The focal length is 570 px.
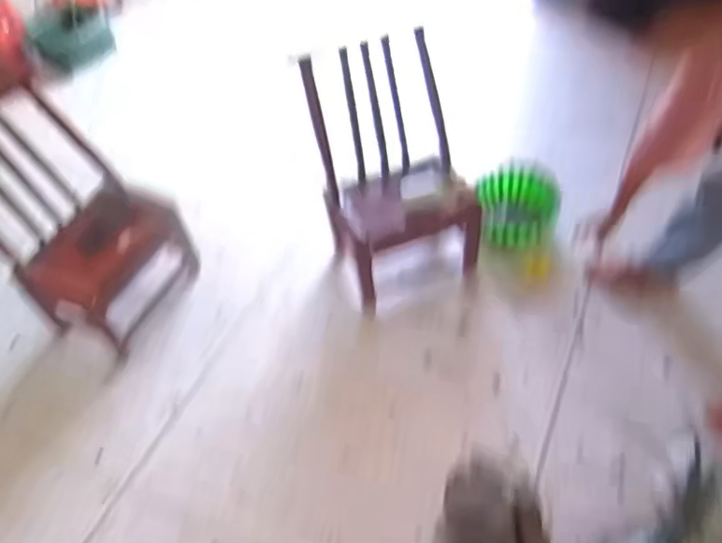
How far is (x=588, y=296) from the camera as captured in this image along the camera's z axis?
1.651m

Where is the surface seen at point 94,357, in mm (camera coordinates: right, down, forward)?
(-759, 244, 1618)

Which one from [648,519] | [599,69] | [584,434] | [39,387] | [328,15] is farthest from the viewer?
[328,15]

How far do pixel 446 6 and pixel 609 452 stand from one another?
5.891 feet

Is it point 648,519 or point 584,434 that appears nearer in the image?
point 648,519

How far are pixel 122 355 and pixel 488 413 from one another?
1.033 m

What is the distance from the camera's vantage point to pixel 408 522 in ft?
4.212

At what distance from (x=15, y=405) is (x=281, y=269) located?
81.9cm

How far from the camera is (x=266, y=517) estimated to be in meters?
1.327

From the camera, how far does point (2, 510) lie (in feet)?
4.517

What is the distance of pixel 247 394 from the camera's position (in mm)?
1536

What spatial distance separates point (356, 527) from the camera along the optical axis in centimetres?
128.9

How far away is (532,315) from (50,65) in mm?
2225

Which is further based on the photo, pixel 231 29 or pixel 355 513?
pixel 231 29

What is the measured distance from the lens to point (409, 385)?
59.39 inches

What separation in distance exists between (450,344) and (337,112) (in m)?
0.698

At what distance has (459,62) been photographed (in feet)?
7.757

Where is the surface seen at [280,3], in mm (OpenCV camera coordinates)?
(-337, -1117, 2364)

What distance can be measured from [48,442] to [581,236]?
156.0 cm

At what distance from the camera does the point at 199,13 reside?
239.7 cm

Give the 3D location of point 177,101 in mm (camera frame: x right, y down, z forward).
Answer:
(-776, -717, 2395)

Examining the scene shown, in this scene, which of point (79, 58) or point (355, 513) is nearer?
point (355, 513)

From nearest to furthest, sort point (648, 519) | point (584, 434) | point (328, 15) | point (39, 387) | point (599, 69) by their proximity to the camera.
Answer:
point (648, 519) < point (584, 434) < point (39, 387) < point (599, 69) < point (328, 15)
